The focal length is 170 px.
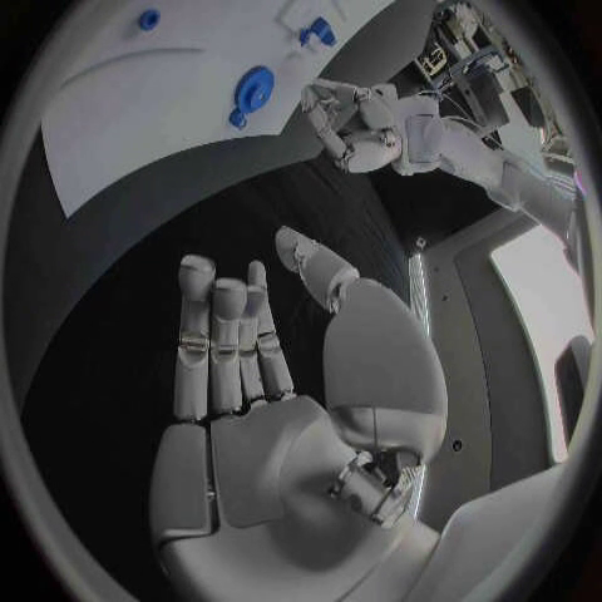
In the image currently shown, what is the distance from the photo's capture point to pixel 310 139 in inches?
19.51

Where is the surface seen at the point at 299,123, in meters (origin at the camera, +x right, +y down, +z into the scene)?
(0.004, -0.367, 0.348)

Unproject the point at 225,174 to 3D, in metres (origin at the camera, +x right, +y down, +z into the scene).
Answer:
(-0.154, -0.213, 0.303)

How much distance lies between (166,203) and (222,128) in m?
0.133

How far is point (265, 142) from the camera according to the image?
1.050 feet

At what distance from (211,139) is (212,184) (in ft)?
0.389

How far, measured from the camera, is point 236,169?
32.4cm

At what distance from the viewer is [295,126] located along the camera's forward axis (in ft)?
1.139

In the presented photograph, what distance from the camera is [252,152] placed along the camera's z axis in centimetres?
31.7

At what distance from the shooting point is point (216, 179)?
0.957 feet

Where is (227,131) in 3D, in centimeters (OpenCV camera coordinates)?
(-10.7, -20.8, 19.7)

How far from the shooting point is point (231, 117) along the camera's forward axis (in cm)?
17.4

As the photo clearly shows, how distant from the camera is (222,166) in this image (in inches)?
10.74

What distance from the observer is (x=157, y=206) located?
0.643 ft
